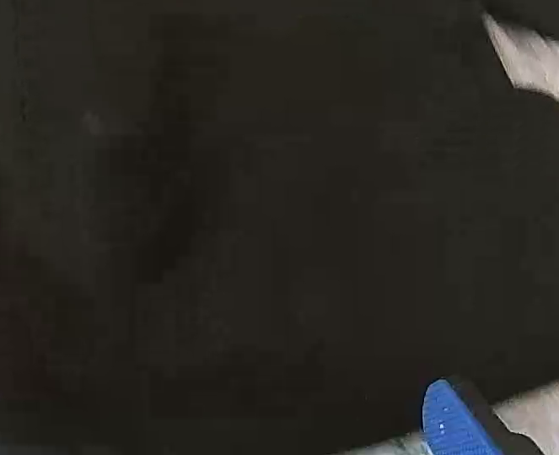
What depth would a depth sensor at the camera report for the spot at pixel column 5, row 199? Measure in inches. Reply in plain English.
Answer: It's roughly 5.3 inches from the lens.
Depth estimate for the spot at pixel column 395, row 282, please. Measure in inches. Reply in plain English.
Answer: The depth is 6.4 inches.
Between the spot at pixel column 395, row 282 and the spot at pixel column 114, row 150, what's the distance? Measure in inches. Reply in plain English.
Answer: That's roughly 3.8 inches.
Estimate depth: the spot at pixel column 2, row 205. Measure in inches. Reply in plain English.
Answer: Looks like 5.2 inches.
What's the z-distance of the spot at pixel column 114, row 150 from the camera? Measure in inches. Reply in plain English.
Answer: Roughly 5.8 inches.
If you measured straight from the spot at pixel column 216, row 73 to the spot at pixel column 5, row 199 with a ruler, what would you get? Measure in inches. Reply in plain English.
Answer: The distance is about 3.3 inches.
